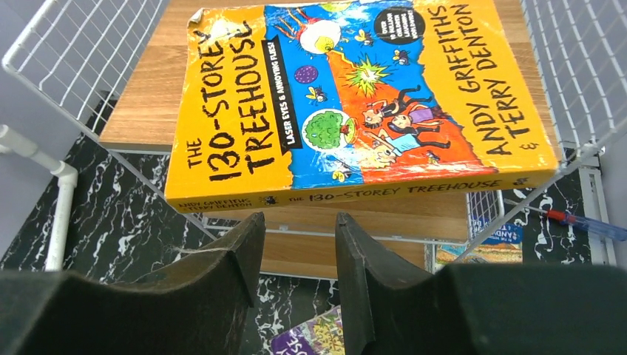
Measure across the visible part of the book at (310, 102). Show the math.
Actual span ≈ 19.5 cm
Edge pixels: (179, 111), (527, 88)
Apparent span = √((527 − 179)² + (111 − 88)²) = 349 px
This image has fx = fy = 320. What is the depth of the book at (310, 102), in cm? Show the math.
Depth = focal length × actual span / apparent span = 320 × 19.5 / 349 = 17.9 cm
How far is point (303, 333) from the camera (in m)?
0.501
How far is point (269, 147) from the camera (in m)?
0.172
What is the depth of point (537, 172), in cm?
15.5
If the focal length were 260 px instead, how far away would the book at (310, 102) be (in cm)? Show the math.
Depth = focal length × actual span / apparent span = 260 × 19.5 / 349 = 14.5 cm
